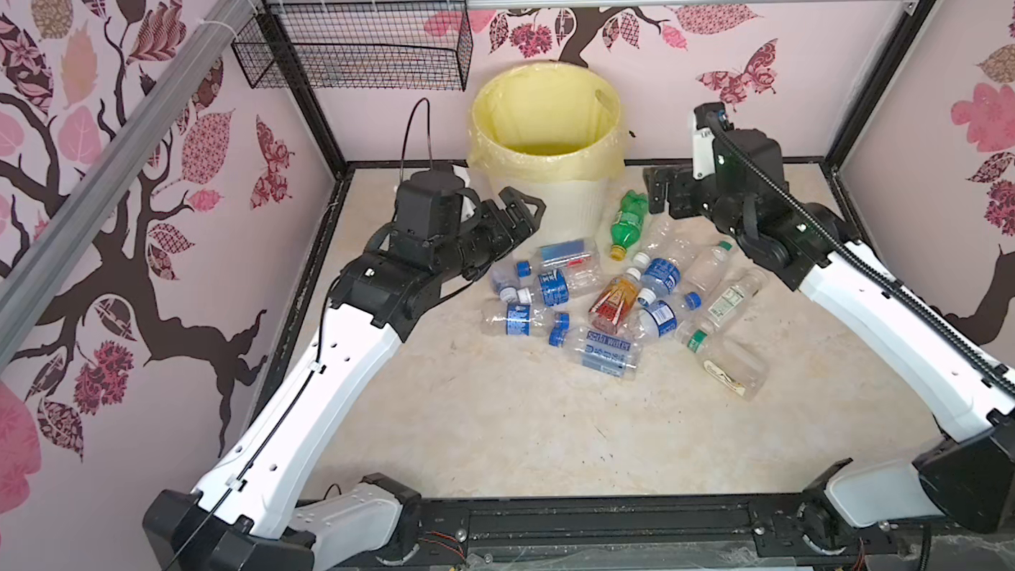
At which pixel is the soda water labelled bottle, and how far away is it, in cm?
(608, 354), 87.4 cm
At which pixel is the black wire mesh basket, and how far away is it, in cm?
(260, 72), 90.0 cm
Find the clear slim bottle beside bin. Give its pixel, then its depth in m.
(504, 277), 1.012 m
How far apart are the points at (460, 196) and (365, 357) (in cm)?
18.1
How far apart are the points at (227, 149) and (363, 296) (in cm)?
56.0
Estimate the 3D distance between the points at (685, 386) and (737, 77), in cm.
66.1
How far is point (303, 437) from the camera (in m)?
0.412
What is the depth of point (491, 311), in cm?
95.9
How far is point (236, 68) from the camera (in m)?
0.851
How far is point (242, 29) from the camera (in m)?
0.855
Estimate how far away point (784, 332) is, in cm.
95.7
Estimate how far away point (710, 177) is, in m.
0.651
